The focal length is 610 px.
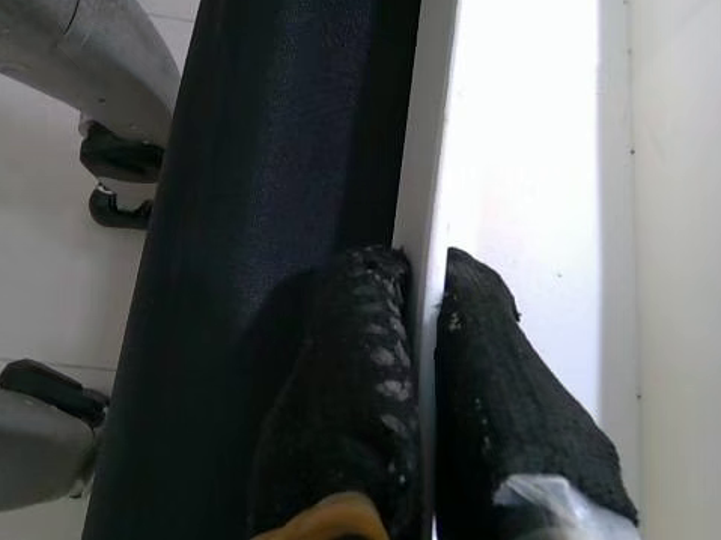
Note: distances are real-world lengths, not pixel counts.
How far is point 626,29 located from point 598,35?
0.45 inches

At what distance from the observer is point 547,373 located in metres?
0.067

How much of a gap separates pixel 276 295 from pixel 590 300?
82mm

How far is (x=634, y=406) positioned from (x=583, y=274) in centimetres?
3.5

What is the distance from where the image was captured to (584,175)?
0.165m

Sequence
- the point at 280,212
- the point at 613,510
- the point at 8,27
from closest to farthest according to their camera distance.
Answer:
the point at 613,510 → the point at 280,212 → the point at 8,27

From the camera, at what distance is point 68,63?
1.208 ft

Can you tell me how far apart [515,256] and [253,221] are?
2.64 inches

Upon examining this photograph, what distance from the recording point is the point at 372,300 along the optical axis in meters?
0.072

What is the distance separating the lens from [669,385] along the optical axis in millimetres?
144

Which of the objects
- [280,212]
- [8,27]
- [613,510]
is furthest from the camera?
[8,27]

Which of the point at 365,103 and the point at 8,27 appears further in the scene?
the point at 8,27

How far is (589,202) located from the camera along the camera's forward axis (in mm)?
169

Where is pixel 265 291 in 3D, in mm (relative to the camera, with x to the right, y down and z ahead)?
(-19, 4, 119)

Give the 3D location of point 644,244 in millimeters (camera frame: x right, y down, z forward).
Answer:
(74, -7, 159)

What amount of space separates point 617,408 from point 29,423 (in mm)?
389

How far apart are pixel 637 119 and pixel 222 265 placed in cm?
12.3

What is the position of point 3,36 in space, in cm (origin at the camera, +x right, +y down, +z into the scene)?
(-20.1, -13.1, 33.0)

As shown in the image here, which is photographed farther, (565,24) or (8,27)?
(8,27)

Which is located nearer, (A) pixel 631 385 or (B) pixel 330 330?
(B) pixel 330 330

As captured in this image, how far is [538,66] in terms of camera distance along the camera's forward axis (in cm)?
15.9

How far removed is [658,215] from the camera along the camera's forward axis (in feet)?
0.524

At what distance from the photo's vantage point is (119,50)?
1.274 feet
